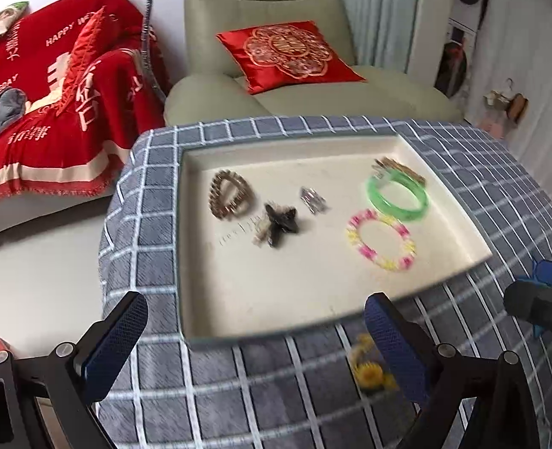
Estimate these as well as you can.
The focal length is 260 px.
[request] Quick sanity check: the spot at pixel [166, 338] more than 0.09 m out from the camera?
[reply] yes
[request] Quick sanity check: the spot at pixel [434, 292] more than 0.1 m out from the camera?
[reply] yes
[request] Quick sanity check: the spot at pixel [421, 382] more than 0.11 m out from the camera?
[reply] no
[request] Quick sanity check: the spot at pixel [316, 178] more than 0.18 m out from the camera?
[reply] yes
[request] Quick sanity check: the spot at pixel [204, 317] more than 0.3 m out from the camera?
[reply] no
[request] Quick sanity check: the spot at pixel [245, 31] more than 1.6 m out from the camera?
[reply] no
